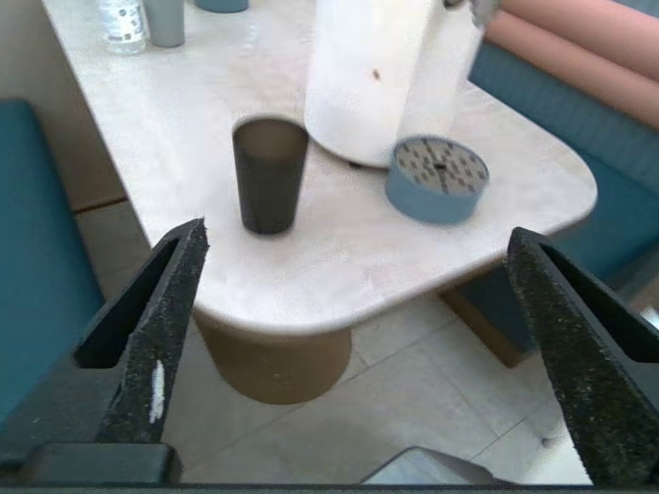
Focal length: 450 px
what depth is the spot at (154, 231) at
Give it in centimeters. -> about 49.4 cm
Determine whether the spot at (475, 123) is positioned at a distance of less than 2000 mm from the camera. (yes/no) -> yes
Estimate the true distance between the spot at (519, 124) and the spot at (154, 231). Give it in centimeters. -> about 63.1 cm
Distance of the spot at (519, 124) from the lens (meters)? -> about 0.783 m
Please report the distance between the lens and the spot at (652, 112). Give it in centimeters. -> about 115.9 cm
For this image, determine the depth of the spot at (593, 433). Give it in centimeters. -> about 8.9 cm
